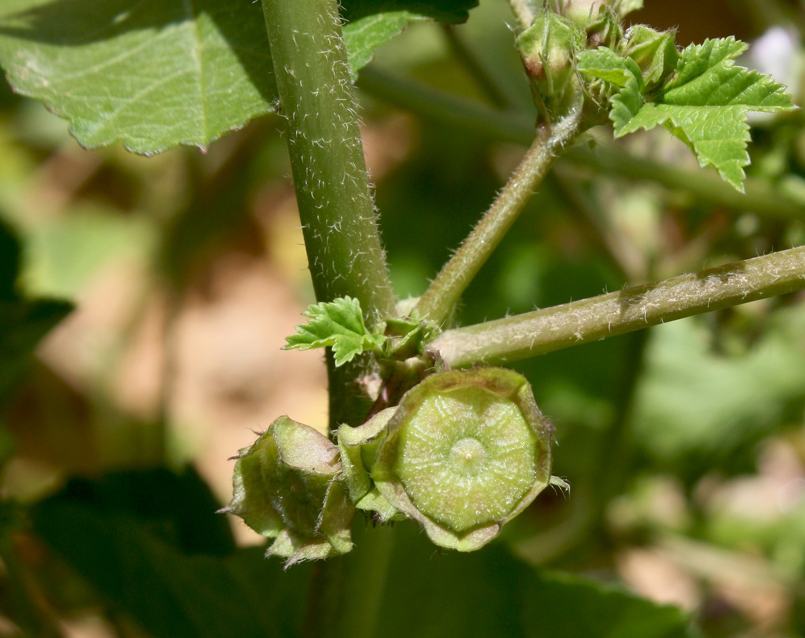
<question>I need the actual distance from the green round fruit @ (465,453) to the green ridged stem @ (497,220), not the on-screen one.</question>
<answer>13mm</answer>
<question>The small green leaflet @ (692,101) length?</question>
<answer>11mm</answer>
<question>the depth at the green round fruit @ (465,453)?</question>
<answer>66mm</answer>
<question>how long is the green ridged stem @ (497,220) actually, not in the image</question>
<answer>13mm</answer>
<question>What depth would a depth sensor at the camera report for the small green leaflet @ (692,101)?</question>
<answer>70mm</answer>
